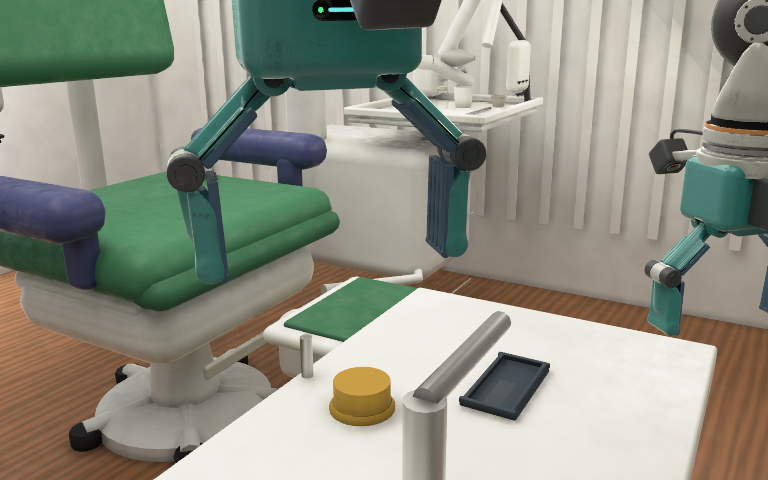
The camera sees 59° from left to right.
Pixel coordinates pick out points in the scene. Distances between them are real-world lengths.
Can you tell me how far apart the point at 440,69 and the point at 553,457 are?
8.078ft

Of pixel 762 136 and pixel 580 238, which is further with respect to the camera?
pixel 580 238

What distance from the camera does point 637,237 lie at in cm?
340.4

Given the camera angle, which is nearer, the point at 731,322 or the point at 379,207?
the point at 379,207

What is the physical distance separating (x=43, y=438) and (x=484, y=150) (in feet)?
8.42

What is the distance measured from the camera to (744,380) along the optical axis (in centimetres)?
277.0

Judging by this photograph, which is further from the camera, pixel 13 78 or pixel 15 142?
pixel 15 142

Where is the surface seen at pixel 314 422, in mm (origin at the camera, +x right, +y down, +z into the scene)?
(-101, 266, 990)

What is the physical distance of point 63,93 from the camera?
13.751 feet

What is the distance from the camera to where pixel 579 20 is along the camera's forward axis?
10.709ft

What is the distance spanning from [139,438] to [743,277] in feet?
8.95

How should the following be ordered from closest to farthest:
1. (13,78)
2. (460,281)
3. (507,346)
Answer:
(507,346) < (13,78) < (460,281)

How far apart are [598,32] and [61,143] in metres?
3.21

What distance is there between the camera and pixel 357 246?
3043 millimetres

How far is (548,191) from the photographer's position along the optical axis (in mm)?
3526

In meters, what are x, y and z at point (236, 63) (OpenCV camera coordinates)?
(-0.946, -1.132, 4.363)

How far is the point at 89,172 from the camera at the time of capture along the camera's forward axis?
2.94 metres

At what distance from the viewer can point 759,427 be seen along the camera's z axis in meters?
2.45

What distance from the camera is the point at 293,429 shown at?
0.97m

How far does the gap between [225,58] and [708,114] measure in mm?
2886

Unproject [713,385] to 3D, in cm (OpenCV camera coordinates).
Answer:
(132.4, 58.5, 273.3)

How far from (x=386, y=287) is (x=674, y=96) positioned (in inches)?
71.42

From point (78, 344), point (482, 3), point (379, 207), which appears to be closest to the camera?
point (379, 207)
